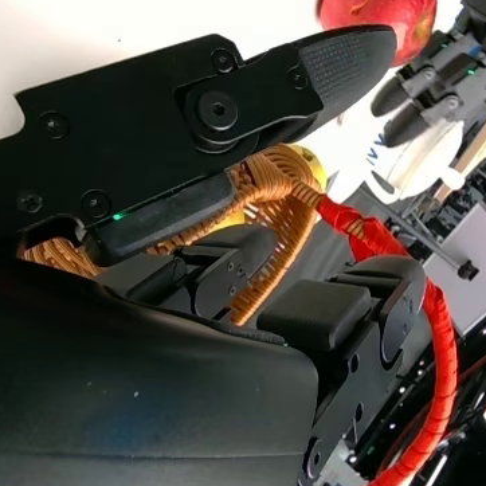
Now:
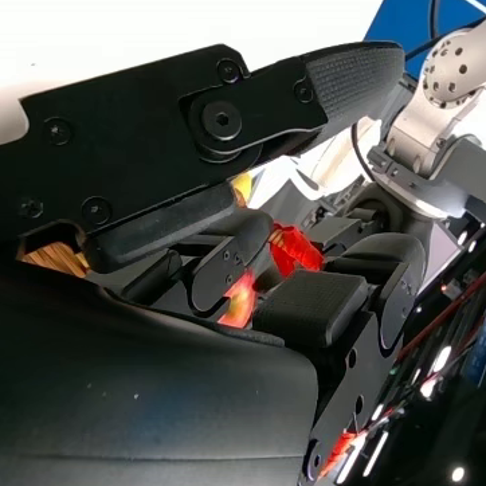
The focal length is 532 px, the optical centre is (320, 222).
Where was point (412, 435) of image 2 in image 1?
[473, 462]
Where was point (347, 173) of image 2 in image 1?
[424, 176]
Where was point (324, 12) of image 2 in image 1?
hidden
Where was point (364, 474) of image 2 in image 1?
out of view
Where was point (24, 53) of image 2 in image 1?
[111, 26]
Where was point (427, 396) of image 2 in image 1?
out of view
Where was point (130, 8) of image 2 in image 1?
out of view
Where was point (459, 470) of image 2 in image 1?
out of view
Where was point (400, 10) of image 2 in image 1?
hidden
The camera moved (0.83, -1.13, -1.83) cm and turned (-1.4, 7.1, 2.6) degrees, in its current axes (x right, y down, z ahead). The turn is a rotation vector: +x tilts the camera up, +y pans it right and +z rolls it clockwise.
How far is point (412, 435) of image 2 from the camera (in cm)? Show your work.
In image 1: (473, 462)
Lens distortion: small
Corrected for the turn = (473, 462) rotated by (1.4, -7.1, -2.6) degrees = (412, 435)
Shift in x = 412 - 412 = 0 px, too small to triangulate
Estimated depth ≈ 490.2 cm
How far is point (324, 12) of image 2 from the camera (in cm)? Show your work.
In image 1: hidden, so can't triangulate
Estimated depth ≈ 51.7 cm
